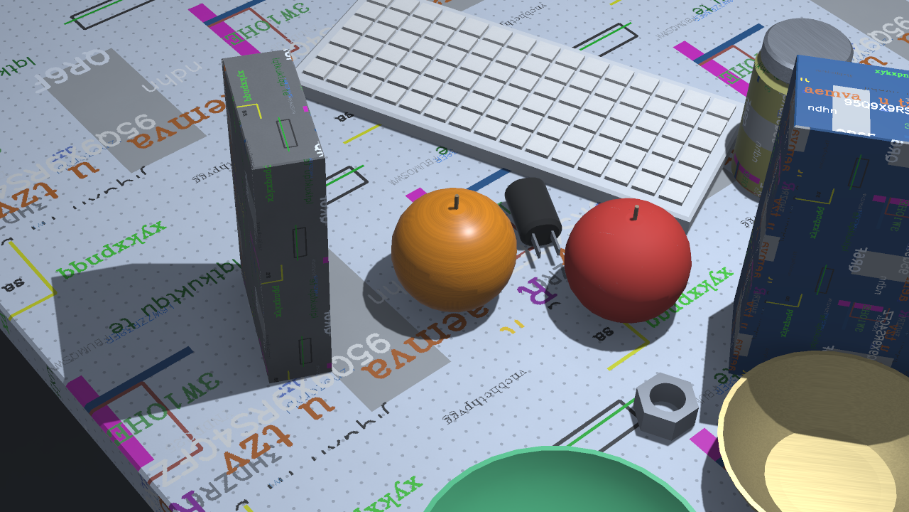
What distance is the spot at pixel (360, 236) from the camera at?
0.955 meters
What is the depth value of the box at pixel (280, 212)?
0.772 meters
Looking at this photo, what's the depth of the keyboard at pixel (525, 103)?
1.031 meters
